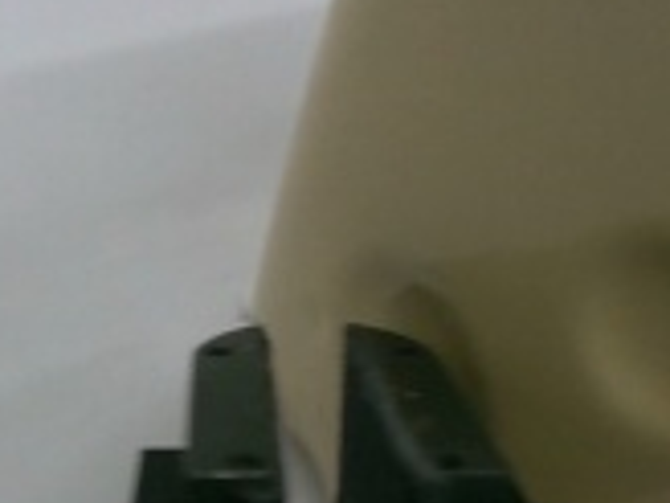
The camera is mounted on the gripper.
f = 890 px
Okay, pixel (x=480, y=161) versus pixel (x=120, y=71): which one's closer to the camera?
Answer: pixel (x=480, y=161)
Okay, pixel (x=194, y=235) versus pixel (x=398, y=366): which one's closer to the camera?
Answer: pixel (x=398, y=366)
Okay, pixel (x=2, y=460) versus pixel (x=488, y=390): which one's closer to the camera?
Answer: pixel (x=488, y=390)
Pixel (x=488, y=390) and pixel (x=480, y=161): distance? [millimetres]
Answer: 25
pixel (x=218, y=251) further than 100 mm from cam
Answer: yes
